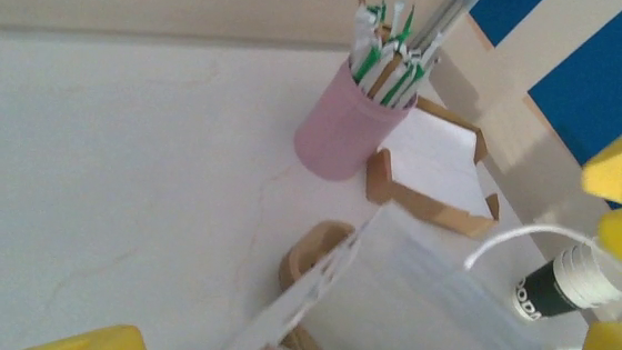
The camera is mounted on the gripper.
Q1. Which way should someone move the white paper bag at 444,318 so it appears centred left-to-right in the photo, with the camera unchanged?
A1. Left.

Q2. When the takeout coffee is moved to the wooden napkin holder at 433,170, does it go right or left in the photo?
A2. Left.

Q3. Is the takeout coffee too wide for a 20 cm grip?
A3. No.

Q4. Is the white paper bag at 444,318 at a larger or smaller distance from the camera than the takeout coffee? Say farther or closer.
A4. Closer.

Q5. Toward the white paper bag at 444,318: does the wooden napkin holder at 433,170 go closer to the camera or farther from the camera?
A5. Closer.

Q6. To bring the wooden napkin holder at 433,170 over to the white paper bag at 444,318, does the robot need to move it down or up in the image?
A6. Down.

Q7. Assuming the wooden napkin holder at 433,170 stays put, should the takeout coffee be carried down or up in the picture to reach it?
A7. Up.

